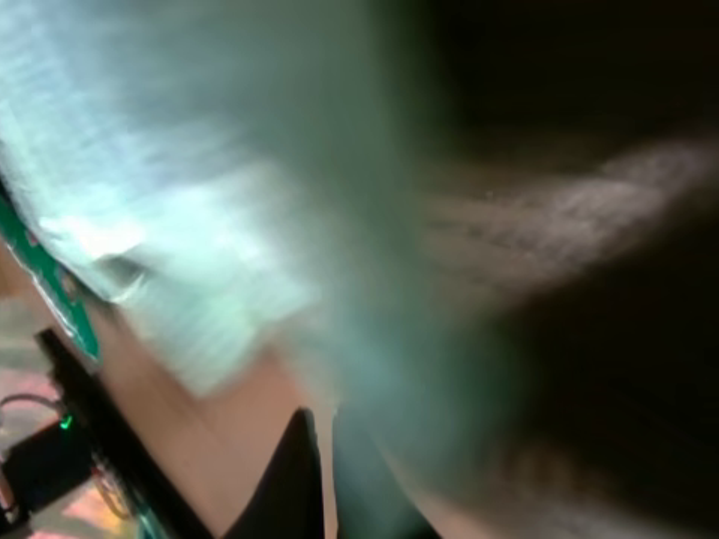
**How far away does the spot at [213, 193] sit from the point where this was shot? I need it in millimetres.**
Approximately 92 mm

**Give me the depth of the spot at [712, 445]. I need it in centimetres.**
Approximately 6.4 cm

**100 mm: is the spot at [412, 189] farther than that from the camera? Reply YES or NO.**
NO

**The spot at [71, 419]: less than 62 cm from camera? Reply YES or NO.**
YES

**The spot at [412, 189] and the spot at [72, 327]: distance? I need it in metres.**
Approximately 0.215 m

